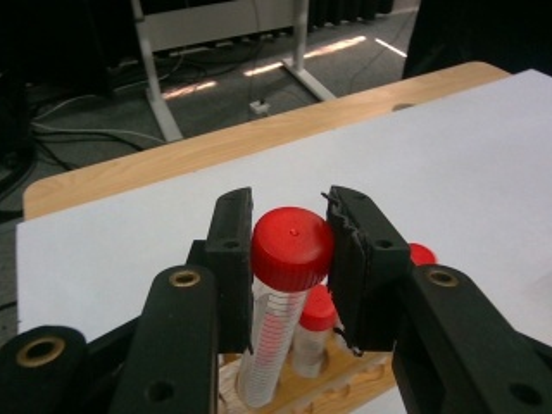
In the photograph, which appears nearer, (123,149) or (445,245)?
(445,245)

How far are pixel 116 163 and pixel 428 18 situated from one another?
4.774ft

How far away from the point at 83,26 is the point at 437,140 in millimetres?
1407

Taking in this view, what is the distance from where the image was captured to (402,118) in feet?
1.772

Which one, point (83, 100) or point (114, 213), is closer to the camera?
point (114, 213)

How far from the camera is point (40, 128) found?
1.631m

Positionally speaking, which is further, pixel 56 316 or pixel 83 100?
pixel 83 100

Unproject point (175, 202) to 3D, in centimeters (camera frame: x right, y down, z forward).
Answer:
(-11.2, -0.5, 41.1)

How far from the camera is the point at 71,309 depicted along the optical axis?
1.031ft

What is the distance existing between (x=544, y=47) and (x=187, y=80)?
148.6 cm

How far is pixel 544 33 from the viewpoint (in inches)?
46.37

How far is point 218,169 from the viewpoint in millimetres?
453

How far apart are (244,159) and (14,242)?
1.082 m

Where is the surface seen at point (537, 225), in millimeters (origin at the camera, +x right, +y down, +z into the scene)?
(268, 19, 398)

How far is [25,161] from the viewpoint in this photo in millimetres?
1424

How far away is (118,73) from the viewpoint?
2017mm

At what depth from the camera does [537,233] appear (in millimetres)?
390

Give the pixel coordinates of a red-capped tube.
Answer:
(287, 250)
